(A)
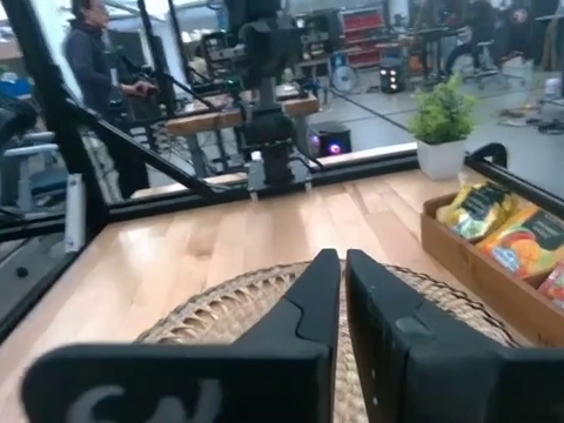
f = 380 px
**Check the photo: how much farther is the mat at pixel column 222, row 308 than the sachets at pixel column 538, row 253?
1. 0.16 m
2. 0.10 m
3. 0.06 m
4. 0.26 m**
2.

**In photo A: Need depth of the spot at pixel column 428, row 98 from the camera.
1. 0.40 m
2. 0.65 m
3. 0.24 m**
2.

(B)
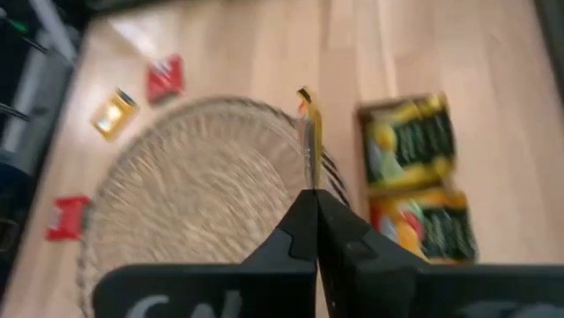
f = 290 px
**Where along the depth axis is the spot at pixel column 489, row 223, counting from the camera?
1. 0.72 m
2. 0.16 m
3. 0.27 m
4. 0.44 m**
3.

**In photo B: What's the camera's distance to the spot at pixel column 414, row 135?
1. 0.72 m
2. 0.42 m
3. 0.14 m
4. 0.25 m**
4.

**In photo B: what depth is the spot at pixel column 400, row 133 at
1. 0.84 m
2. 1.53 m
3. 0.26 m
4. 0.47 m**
3.

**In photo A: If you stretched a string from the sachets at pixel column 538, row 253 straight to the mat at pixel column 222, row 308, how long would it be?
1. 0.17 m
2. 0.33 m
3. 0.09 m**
2.

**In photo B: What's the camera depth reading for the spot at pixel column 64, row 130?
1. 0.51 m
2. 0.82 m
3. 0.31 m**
1.

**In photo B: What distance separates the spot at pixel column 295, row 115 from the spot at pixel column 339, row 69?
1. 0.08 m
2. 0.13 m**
1.

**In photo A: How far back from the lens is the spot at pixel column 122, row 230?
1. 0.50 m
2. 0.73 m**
2.

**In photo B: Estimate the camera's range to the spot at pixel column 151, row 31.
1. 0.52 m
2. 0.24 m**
1.

